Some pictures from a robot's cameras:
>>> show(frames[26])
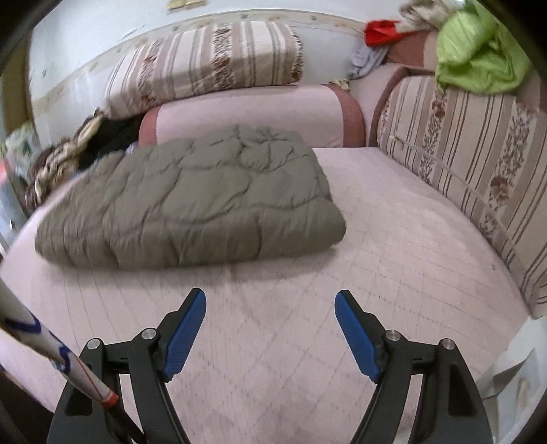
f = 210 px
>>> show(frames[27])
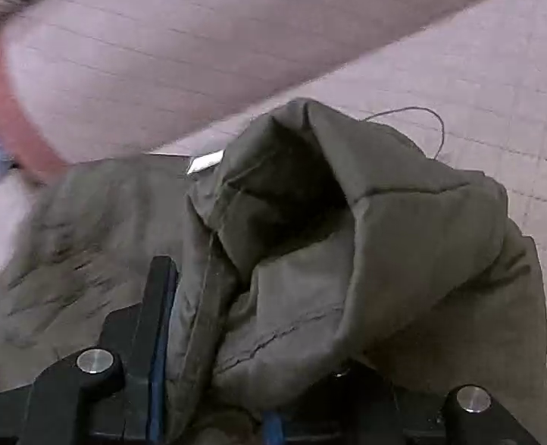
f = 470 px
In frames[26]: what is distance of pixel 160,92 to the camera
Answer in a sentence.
Pixel 160,92 has a depth from the camera of 0.541 m.

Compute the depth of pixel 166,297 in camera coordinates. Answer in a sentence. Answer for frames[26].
From where the picture was taken, pixel 166,297 is about 0.228 m away.

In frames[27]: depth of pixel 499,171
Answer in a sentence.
Pixel 499,171 sits 0.350 m from the camera.

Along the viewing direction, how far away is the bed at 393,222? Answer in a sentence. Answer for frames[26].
The scene depth at the bed at 393,222 is 0.329 m.

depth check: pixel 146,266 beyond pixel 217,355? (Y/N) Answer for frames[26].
Y

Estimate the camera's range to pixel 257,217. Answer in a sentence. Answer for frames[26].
Pixel 257,217 is at a depth of 0.222 m.

